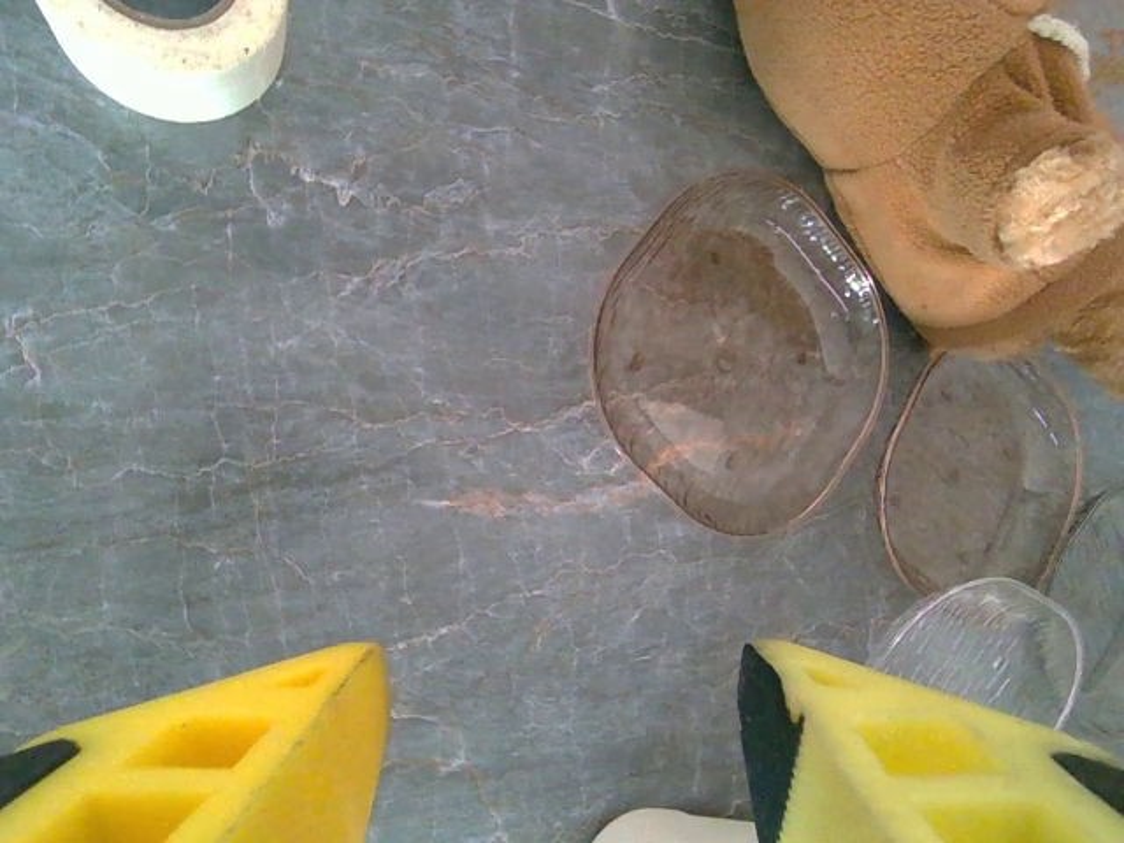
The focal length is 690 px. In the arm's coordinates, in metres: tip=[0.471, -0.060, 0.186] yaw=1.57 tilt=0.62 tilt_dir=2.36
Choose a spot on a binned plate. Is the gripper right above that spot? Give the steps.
Binned plate: pixel (740, 355)
Where the gripper would land: (353, 513)
Error right in the image ≈ 0.170 m
Error up in the image ≈ 0.059 m
Image right, in the arm's axes = (cos(yaw), sin(yaw)) = (cos(1.57), sin(1.57)) = (0.001, 1.000)
Image up, in the arm's axes = (-sin(yaw), cos(yaw)) = (-1.000, 0.001)
Move = error right * image right + error up * image up = 0.170 * (0.001, 1.000) + 0.059 * (-1.000, 0.001) = (-0.059, 0.170) m
New position = tip + move = (0.471, -0.060) + (-0.059, 0.170) = (0.412, 0.110) m
Length of the move = sqrt((-0.059)^2 + 0.170^2) = 0.180 m
Lined up (within 0.02 m)? 0.180 >= 0.02, so no
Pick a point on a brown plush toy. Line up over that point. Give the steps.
Brown plush toy: pixel (954, 127)
Where the gripper would land: (353, 513)
Error right in the image ≈ 0.195 m
Error up in the image ≈ 0.134 m
Image right, in the arm's axes = (cos(yaw), sin(yaw)) = (cos(1.57), sin(1.57)) = (0.001, 1.000)
Image up, in the arm's axes = (-sin(yaw), cos(yaw)) = (-1.000, 0.001)
Move = error right * image right + error up * image up = 0.195 * (0.001, 1.000) + 0.134 * (-1.000, 0.001) = (-0.134, 0.195) m
New position = tip + move = (0.471, -0.060) + (-0.134, 0.195) = (0.337, 0.135) m
Length of the move = sqrt((-0.134)^2 + 0.195^2) = 0.237 m
Lined up before the move (within 0.02 m)? 0.237 >= 0.02, so no
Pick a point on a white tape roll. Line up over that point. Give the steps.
White tape roll: pixel (201, 69)
Where the gripper would land: (353, 513)
Error right in the image ≈ -0.045 m
Error up in the image ≈ 0.134 m
Image right, in the arm's axes = (cos(yaw), sin(yaw)) = (cos(1.57), sin(1.57)) = (0.001, 1.000)
Image up, in the arm's axes = (-sin(yaw), cos(yaw)) = (-1.000, 0.001)
Move = error right * image right + error up * image up = -0.045 * (0.001, 1.000) + 0.134 * (-1.000, 0.001) = (-0.134, -0.045) m
New position = tip + move = (0.471, -0.060) + (-0.134, -0.045) = (0.337, -0.105) m
Length of the move = sqrt((-0.134)^2 + (-0.045)^2) = 0.141 m
Lined up before the move (within 0.02 m)? 0.141 >= 0.02, so no
